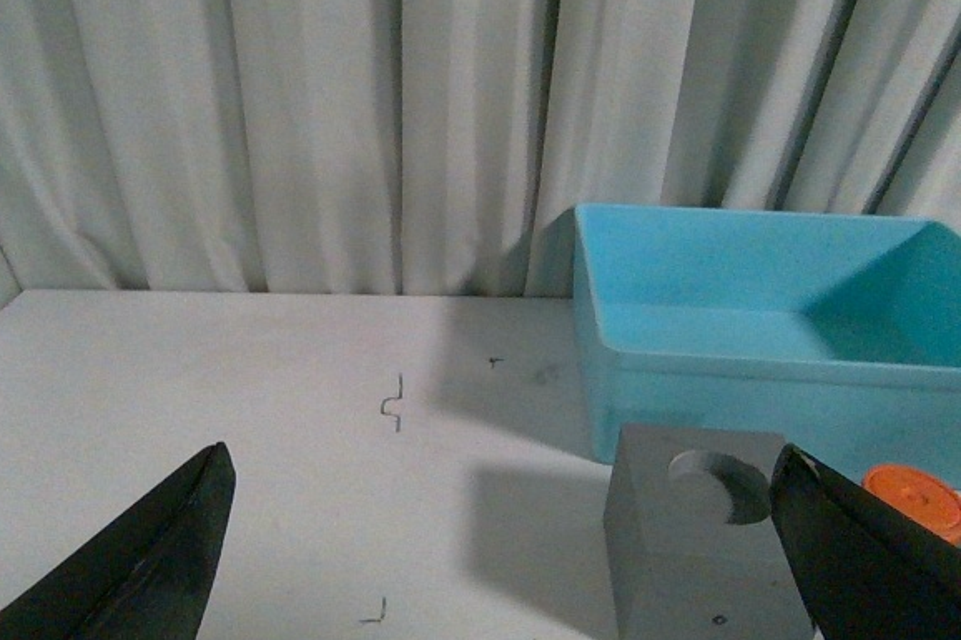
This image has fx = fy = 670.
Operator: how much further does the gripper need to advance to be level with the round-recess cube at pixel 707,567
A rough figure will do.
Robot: 0.13 m
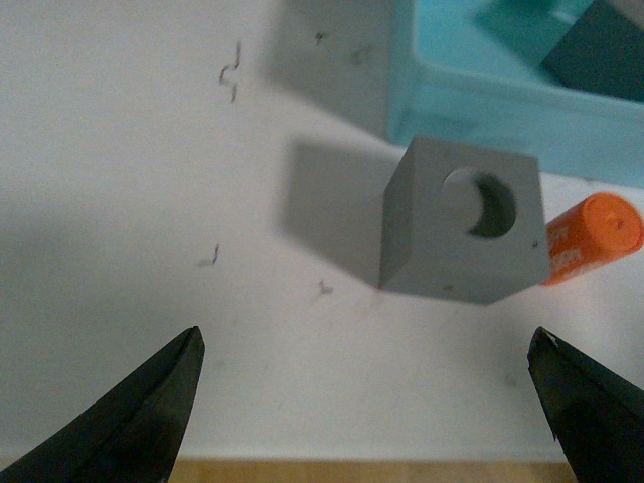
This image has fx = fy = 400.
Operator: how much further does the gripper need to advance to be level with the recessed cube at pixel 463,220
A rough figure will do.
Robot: 0.16 m
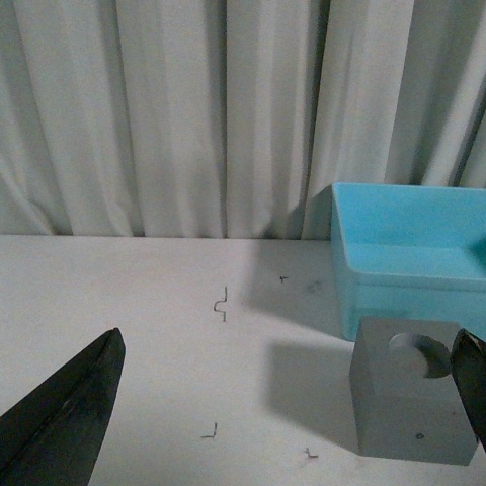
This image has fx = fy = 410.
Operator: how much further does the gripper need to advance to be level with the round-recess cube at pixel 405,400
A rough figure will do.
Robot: 0.13 m
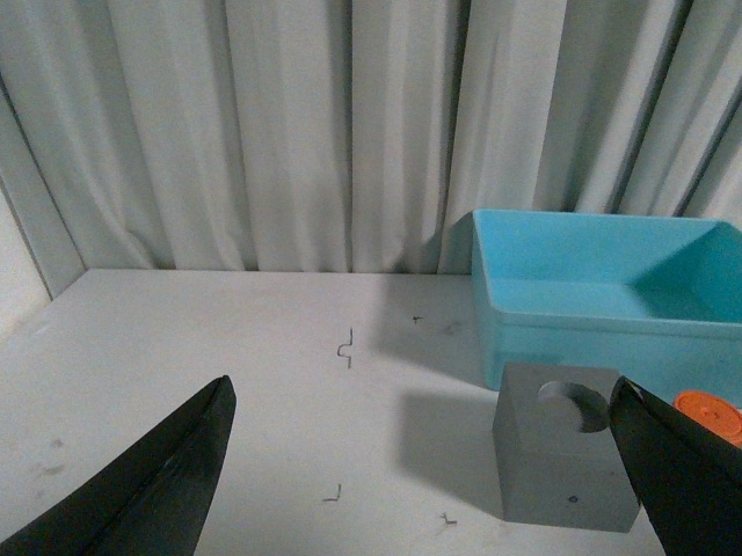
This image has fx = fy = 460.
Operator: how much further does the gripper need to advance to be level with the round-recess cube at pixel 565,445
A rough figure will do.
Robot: 0.14 m
